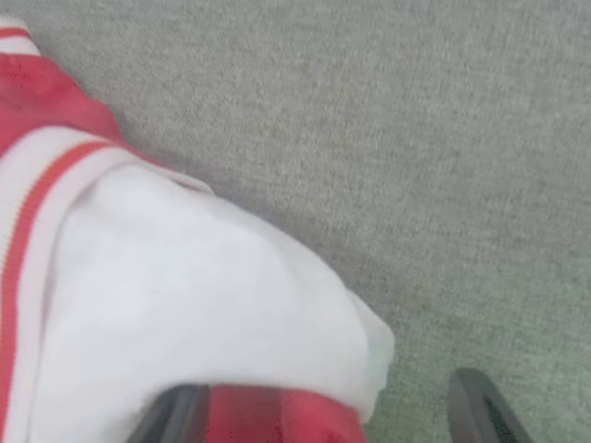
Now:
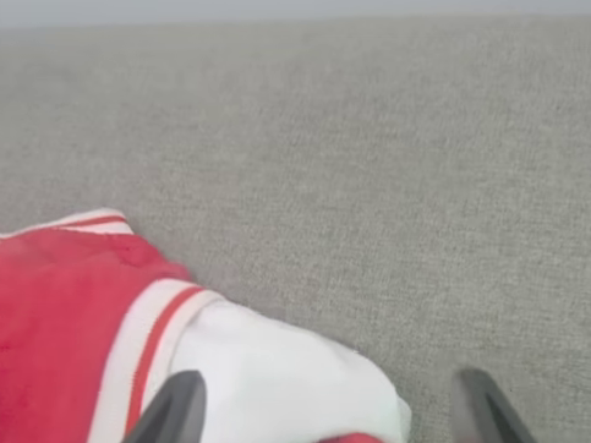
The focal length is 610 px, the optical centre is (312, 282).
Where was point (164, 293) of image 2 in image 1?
[43, 151]
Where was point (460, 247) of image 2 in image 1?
[478, 96]
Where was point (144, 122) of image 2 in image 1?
out of view
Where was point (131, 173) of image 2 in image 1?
out of view
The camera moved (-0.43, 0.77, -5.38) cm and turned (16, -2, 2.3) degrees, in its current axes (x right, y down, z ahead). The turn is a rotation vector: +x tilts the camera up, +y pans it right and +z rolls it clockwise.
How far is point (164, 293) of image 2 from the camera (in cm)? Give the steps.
In image 1: (43, 151)
Lens distortion: small
Without the rotation = (43, 151) rotated by (-16, 2, -2.3) degrees = (71, 334)
Shift in x = 71 − 164 = -93 px
Pixels from centre = 71 − 312 = -241 px
Depth = (focal length × move right − pixels from centre × move ahead) ÷ shift = (610 × (-0.43) − (-241) × (-5.38)) ÷ (-93) = (-262.3 − 1296.58) ÷ (-93) = -1558.88 ÷ (-93) = 16.8 cm
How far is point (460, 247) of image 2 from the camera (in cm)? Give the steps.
In image 1: (478, 96)
Lens distortion: small
Without the rotation = (478, 96) rotated by (-16, 2, -2.3) degrees = (489, 264)
Shift in x = 489 − 460 = 29 px
Pixels from centre = 489 − 312 = 177 px
Depth = (focal length × move right − pixels from centre × move ahead) ÷ shift = (610 × (-0.43) − 177 × (-5.38)) ÷ 29 = (-262.3 − (-952.26)) ÷ 29 = 689.96 ÷ 29 = 23.8 cm
